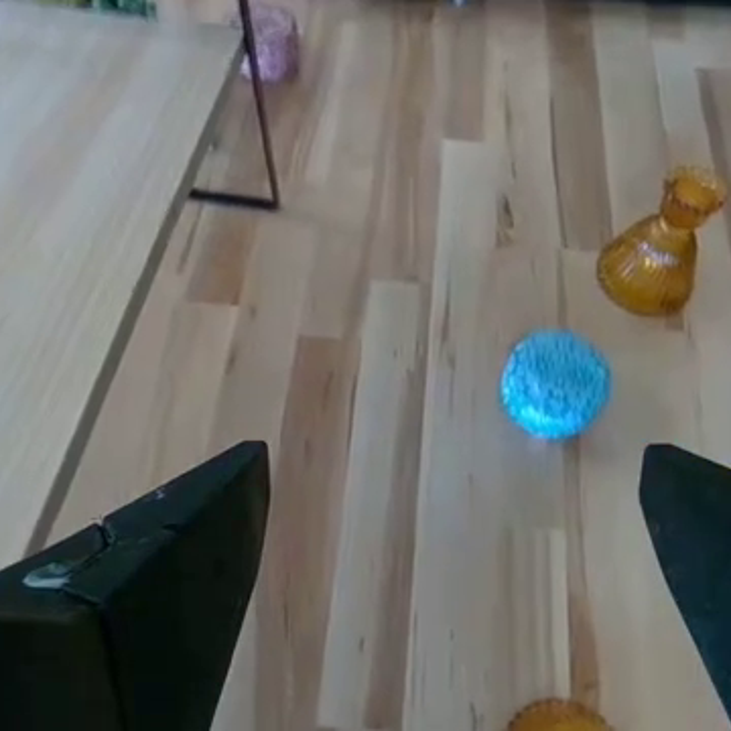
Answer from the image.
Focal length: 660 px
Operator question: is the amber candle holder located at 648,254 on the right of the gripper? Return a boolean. true
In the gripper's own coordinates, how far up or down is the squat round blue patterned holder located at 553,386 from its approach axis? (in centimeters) Move 8.7 centimeters down.
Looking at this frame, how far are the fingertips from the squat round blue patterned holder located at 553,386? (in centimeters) The gap is 29.5 centimeters.
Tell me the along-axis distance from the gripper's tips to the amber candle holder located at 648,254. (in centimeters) The amber candle holder located at 648,254: 35.4 centimeters.
